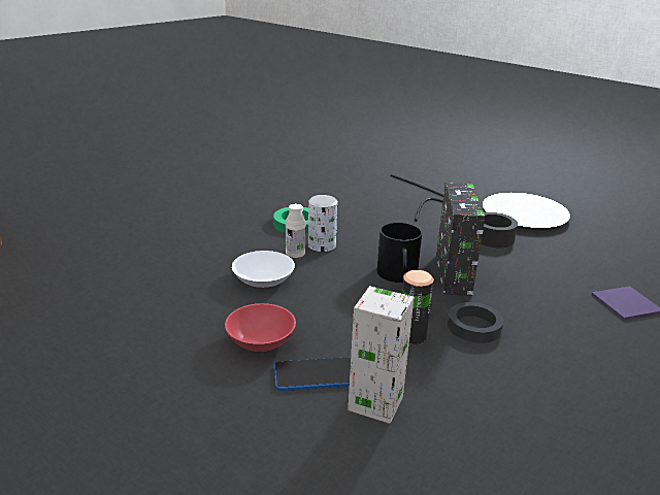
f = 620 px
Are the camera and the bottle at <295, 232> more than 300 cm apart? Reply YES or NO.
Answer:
NO
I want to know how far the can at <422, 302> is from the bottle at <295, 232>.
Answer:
41 cm
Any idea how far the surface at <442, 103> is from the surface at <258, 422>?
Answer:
204 cm
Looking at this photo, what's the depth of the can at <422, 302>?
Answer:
110 cm
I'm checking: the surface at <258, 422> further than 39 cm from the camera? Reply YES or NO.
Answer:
YES
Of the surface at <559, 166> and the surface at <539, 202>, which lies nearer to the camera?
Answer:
the surface at <539, 202>
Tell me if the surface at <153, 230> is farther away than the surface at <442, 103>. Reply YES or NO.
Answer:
NO
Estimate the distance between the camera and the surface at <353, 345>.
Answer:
93 cm
